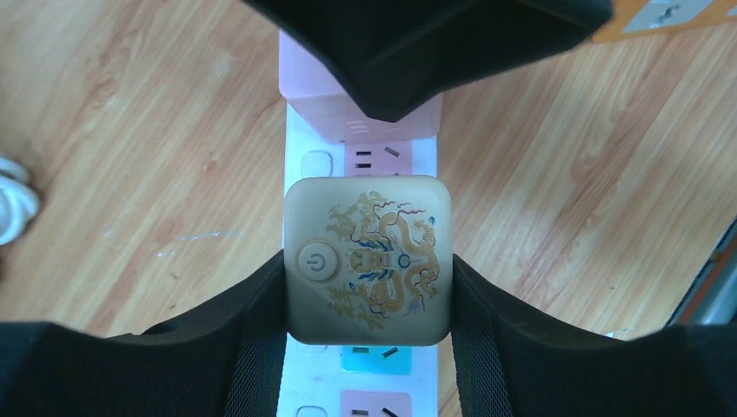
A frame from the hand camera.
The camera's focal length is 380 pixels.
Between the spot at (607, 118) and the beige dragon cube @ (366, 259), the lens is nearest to the beige dragon cube @ (366, 259).
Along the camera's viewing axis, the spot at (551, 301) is 19.8 cm out.
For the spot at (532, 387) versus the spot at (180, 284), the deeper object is the spot at (180, 284).
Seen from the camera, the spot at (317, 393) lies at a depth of 18.0 cm.
